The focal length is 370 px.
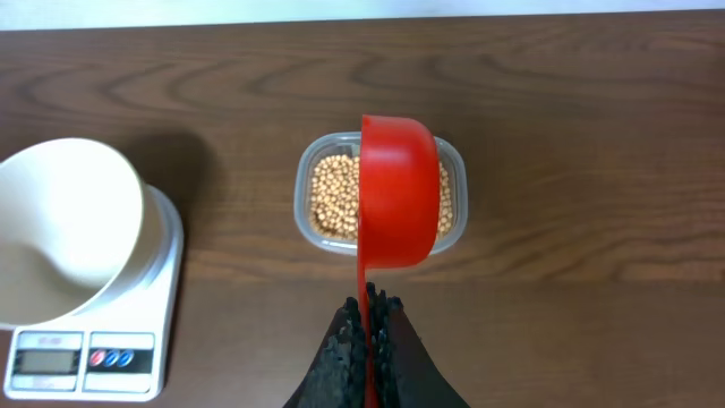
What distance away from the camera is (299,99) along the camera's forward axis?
46.2 centimetres

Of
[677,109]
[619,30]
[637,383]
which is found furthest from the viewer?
[619,30]

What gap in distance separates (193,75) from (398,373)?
1.684ft

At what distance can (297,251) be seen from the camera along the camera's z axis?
0.400 m

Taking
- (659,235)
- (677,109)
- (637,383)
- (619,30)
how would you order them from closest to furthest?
1. (637,383)
2. (659,235)
3. (677,109)
4. (619,30)

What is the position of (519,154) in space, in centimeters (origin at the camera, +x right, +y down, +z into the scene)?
(18.6, -5.5, 42.5)

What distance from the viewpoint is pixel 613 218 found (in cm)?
39.6

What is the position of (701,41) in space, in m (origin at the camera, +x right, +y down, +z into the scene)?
(0.435, -0.204, 0.464)

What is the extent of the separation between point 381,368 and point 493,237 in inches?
14.02

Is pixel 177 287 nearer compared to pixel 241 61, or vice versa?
pixel 177 287

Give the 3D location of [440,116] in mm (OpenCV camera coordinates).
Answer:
(98, -104, 446)

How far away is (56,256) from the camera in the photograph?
1.213 ft

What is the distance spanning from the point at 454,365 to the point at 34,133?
0.573 meters

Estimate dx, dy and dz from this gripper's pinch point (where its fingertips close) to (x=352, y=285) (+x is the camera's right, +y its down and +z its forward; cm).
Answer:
(-0.6, 5.2, 29.1)

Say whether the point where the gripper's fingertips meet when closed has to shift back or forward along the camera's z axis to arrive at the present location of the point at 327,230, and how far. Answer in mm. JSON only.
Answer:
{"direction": "forward", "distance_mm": 253}

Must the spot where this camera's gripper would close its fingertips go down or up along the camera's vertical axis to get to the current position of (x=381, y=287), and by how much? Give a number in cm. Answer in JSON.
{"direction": "down", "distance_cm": 5.4}

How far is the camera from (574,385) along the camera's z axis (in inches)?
13.65

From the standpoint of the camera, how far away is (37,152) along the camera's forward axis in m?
0.339

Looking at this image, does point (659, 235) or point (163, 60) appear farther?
point (163, 60)

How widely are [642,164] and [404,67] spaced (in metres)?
0.300

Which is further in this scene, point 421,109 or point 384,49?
point 384,49

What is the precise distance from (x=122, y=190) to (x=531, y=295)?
1.435ft

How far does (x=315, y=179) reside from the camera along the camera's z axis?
365 mm

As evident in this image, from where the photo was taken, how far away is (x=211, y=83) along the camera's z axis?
1.559 ft

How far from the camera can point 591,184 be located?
41.0 centimetres

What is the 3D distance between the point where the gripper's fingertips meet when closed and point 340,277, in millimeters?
299

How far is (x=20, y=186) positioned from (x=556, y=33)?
0.632 m
